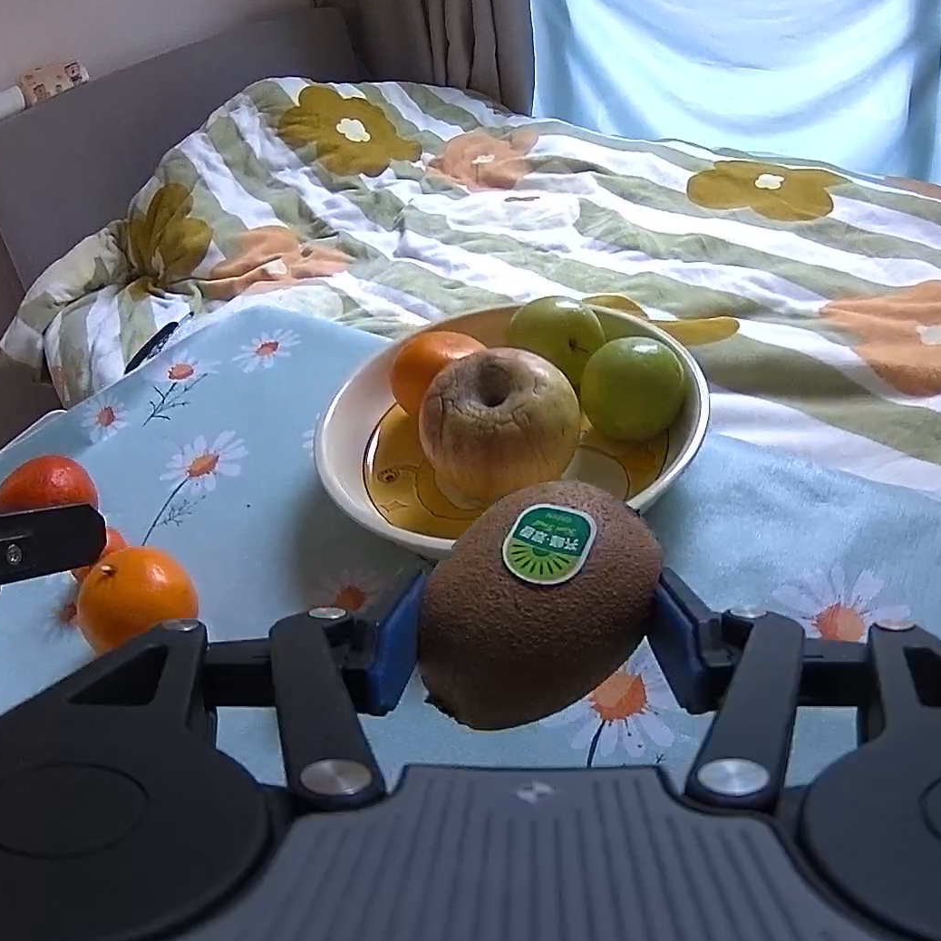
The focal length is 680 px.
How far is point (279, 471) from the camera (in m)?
0.370
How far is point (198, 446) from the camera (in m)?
0.398
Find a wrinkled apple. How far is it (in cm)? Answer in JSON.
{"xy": [498, 422], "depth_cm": 28.4}
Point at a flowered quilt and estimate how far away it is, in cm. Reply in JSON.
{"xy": [797, 255], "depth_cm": 87.0}
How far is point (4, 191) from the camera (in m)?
0.965
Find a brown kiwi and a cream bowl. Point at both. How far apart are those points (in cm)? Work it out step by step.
Brown kiwi: pixel (538, 604), depth: about 11.5 cm
Cream bowl: pixel (334, 445), depth: about 33.7 cm
Offset in the image plane: about 10.4 cm
Depth offset = 33.7 - 11.5 = 22.2 cm
Straight-line distance = sqrt(offset in the image plane^2 + depth offset^2) = sqrt(10.4^2 + 22.2^2) = 24.5 cm
